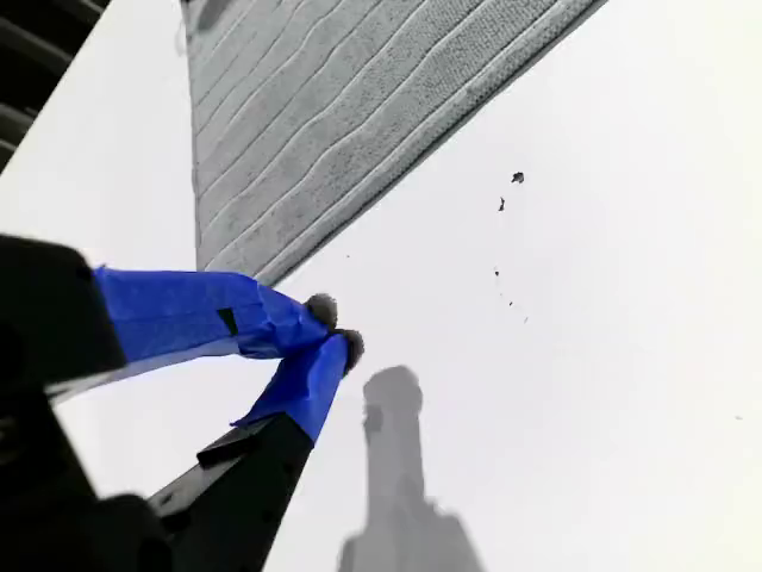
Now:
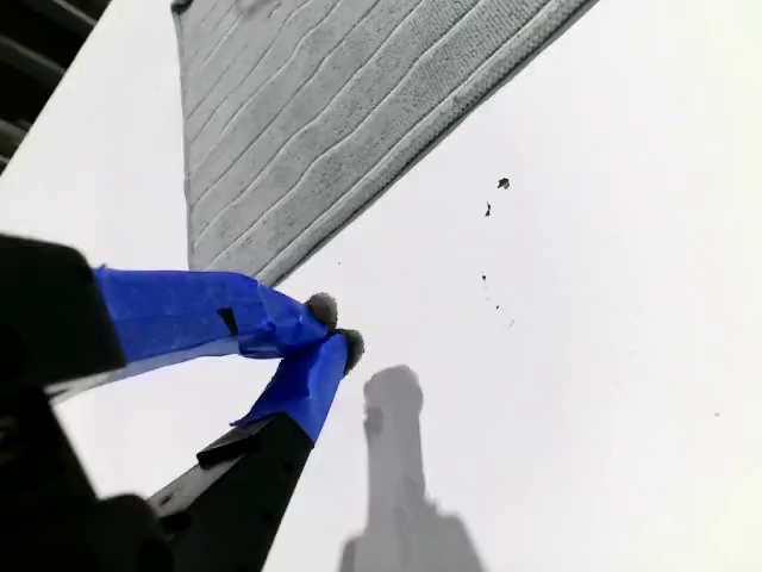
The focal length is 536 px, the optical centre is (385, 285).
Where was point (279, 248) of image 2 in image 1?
[288, 239]
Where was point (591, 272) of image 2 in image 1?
[607, 269]
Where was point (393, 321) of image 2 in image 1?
[403, 315]
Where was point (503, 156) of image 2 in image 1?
[516, 148]
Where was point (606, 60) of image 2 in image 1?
[625, 52]
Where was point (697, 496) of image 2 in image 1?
[713, 499]
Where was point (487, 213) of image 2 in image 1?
[500, 208]
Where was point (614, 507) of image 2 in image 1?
[628, 508]
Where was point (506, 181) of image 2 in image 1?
[521, 176]
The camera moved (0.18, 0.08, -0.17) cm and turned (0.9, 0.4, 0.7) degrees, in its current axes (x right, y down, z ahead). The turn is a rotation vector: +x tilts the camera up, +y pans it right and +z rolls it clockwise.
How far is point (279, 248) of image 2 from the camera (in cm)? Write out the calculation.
In image 1: (288, 239)
Lens distortion: small
Without the rotation = (288, 239) rotated by (-0.9, -0.4, -0.7) degrees = (284, 249)
Parallax in x = 284 - 279 = 5 px, too small to triangulate
Estimated depth ≈ 20.0 cm
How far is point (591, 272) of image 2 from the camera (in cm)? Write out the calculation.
In image 1: (607, 269)
Lens distortion: small
Without the rotation = (607, 269) rotated by (-0.9, -0.4, -0.7) degrees = (602, 275)
Parallax in x = 602 - 591 = 11 px
Pixels from centre = 602 - 385 = 217 px
Depth = (focal length * move right - pixels from centre * move ahead) / parallax = (536 * 0.18 - 217 * (-0.17)) / 11 = (96.48 - (-36.89)) / 11 = 133.37 / 11 = 12.1 cm
